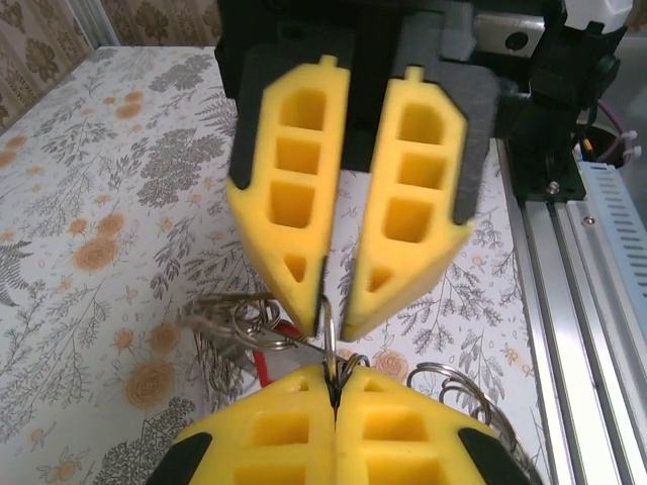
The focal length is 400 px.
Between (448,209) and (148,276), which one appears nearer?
(448,209)

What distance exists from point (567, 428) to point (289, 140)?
309 mm

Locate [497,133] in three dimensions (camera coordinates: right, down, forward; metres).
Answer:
(0.060, -0.038, 0.136)

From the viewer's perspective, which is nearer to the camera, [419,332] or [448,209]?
[448,209]

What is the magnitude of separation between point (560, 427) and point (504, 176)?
10.73 inches

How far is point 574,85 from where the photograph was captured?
37.5 cm

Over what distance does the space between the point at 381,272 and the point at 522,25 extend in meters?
0.082

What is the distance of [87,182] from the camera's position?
49.5 centimetres

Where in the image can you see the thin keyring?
(331, 338)

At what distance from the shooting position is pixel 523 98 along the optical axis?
12.5cm

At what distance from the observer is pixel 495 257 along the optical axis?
383 mm

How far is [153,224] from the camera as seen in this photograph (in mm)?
441

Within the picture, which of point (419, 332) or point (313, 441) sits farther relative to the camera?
point (419, 332)

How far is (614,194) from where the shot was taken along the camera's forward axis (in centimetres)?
42.3

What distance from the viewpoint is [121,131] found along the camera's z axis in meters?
0.563

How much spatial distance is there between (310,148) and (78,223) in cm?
45.3

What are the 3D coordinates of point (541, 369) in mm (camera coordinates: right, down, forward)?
(172, 101, 312)

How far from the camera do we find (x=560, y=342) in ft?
1.069
